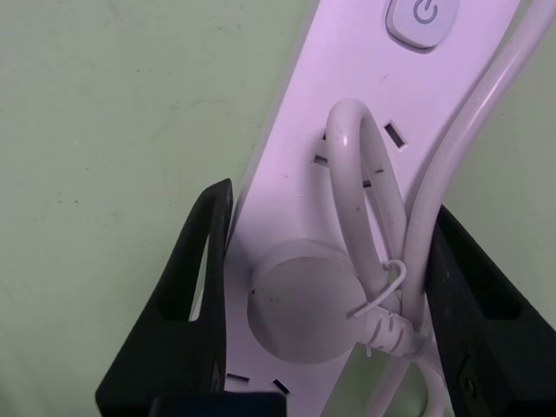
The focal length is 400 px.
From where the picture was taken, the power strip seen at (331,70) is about 4.3 in away.
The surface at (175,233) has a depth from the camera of 5.9 in.
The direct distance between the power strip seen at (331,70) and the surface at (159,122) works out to 2.5 in.
